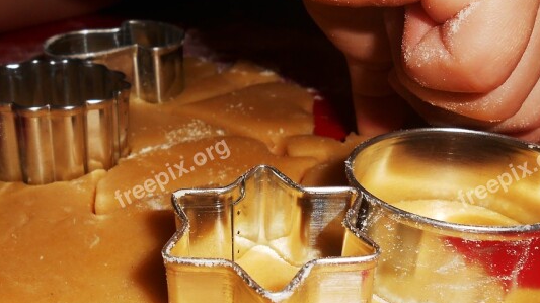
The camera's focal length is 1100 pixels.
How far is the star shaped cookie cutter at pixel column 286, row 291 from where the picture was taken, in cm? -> around 21.5 cm
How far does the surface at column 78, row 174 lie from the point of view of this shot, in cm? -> around 30.2 cm
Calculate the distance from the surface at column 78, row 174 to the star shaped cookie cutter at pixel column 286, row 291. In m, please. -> around 0.104 m
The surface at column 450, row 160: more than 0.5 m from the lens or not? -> no
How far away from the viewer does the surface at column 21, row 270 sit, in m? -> around 0.264 m
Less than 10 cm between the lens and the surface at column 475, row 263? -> no
